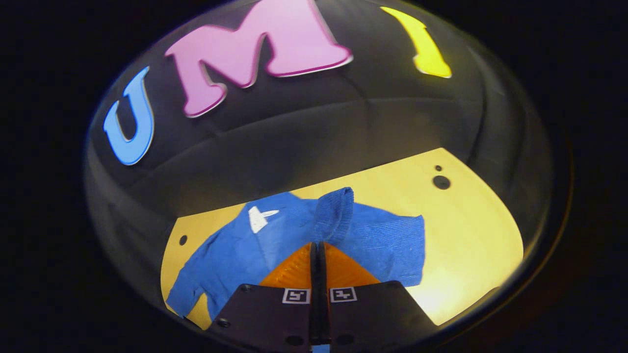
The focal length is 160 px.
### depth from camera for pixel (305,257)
0.118 metres

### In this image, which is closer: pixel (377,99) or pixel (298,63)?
Pixel (298,63)

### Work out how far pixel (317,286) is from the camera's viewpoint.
0.078 metres

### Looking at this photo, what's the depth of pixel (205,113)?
0.252 metres

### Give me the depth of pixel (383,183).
0.355 metres

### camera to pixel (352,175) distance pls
0.410 metres

